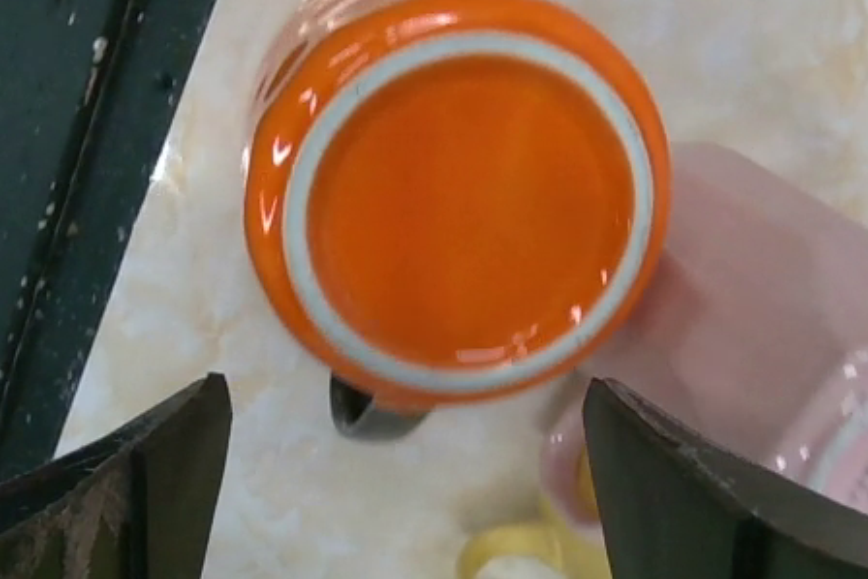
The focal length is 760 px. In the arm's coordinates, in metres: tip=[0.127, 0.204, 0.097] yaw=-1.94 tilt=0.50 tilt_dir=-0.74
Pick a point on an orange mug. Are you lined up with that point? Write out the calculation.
Orange mug: pixel (458, 177)
Going straight down, the gripper lands at: (404, 391)
Offset right in the image ≈ 0.009 m
Offset up in the image ≈ 0.042 m
Image right, in the arm's axes = (cos(yaw), sin(yaw)) = (cos(-1.94), sin(-1.94)) = (-0.361, -0.933)
Image up, in the arm's axes = (-sin(yaw), cos(yaw)) = (0.933, -0.361)
Move = offset right * image right + offset up * image up = 0.009 * (-0.361, -0.933) + 0.042 * (0.933, -0.361) = (0.036, -0.024) m
Target = tip + move = (0.127, 0.204) + (0.036, -0.024) = (0.163, 0.180) m
Length of the move = sqrt(0.036^2 + (-0.024)^2) = 0.043 m
Lined up (within 0.02 m)? 0.043 >= 0.02, so no
